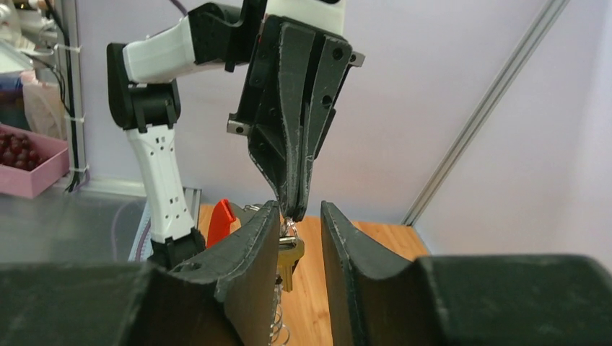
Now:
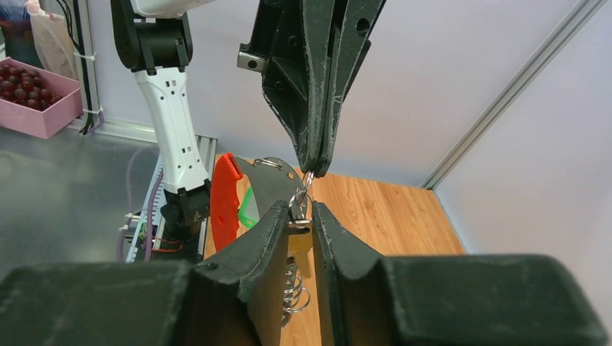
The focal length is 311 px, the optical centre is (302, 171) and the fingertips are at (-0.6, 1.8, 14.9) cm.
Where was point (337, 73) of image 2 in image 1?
[308, 138]
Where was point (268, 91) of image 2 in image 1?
[253, 152]
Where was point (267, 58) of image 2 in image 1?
[252, 124]
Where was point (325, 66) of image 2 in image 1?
[299, 133]
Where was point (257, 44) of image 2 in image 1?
[243, 114]
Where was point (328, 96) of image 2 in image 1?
[302, 156]
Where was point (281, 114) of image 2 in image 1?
[264, 170]
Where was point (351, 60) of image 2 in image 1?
[319, 127]
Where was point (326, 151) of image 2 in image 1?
[302, 200]
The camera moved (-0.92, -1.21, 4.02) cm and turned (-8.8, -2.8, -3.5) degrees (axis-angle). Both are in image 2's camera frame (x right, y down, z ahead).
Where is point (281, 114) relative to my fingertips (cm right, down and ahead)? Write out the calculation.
Same point in image 1: (264, 170)
Lens distortion: small
Without the rotation = (264, 170) rotated by (8.8, 2.8, 3.5) degrees = (281, 120)
Shift in y = 120 − 114 = 6 px, too small to triangulate
Depth ≈ 19.3 cm
Right of the camera = (x − centre x) × depth ÷ focal length = (281 − 302) × 19.3 ÷ 311 = -1.3 cm
Down from the camera = (y − centre y) × depth ÷ focal length = (114 − 171) × 19.3 ÷ 311 = -3.5 cm
From the fingertips = (right, down, depth) − fingertips = (-1.3, -3.5, 19.3) − (-0.6, 1.8, 14.9) = (-0.7, -5.3, 4.4) cm
Is that point where the fingertips would close? no
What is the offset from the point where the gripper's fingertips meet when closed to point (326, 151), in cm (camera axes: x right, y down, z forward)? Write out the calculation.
Same point in image 1: (302, 200)
Lens distortion: small
Without the rotation = (302, 200) rotated by (8.8, 2.8, 3.5) degrees = (317, 153)
Shift in x = 317 − 326 = -9 px, too small to triangulate
Depth ≈ 15.5 cm
Right of the camera = (x − centre x) × depth ÷ focal length = (326 − 302) × 15.5 ÷ 311 = 1.2 cm
Down from the camera = (y − centre y) × depth ÷ focal length = (151 − 171) × 15.5 ÷ 311 = -1.0 cm
From the fingertips = (right, down, depth) − fingertips = (1.2, -1.0, 15.5) − (-0.6, 1.8, 14.9) = (1.8, -2.8, 0.6) cm
Is that point where the fingertips would close? no
